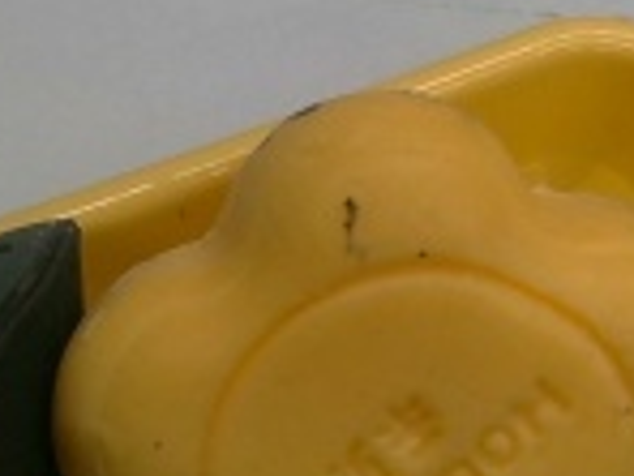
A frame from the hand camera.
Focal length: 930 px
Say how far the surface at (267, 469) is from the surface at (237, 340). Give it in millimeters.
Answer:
9
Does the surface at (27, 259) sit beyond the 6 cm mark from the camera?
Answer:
Yes.
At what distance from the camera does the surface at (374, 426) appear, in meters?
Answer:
0.067
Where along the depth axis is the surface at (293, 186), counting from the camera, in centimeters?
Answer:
7.1
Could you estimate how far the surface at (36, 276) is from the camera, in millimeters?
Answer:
82
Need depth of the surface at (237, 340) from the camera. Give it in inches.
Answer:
2.7
